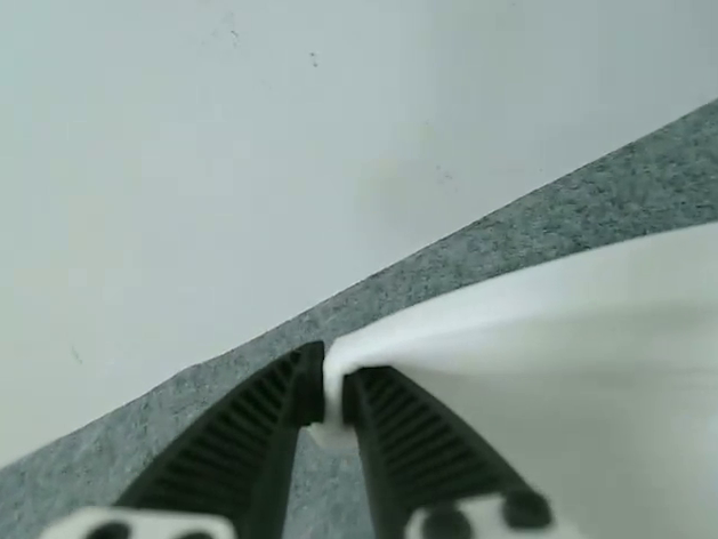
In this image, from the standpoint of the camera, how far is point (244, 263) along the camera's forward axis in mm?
275

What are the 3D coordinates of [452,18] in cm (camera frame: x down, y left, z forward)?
(-10.3, -3.8, 21.3)

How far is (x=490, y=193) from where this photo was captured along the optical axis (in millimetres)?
278

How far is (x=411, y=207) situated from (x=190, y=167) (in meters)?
0.112

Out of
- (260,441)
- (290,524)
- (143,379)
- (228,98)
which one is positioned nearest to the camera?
(260,441)

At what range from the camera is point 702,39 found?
9.54 inches

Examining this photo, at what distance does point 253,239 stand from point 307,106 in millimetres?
76

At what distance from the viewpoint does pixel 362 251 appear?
28.6cm

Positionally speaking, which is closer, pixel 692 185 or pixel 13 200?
pixel 13 200

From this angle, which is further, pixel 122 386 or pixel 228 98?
pixel 122 386

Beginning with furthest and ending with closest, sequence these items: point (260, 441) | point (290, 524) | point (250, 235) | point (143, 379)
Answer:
1. point (143, 379)
2. point (250, 235)
3. point (290, 524)
4. point (260, 441)

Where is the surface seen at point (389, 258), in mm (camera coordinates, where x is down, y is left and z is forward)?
(-6, -18, 294)

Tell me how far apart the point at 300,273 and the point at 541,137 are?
0.476 ft

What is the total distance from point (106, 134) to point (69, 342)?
0.434 feet

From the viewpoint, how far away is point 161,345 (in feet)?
0.993

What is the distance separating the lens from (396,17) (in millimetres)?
208

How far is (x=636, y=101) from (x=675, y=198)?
53 mm

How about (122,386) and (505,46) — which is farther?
(122,386)

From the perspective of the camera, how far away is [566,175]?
0.280 meters

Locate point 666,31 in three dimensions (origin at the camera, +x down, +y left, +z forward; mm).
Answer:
(-109, -141, 236)

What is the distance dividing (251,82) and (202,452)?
16.4cm

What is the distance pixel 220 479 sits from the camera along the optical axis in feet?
0.280

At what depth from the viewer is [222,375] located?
0.306 m
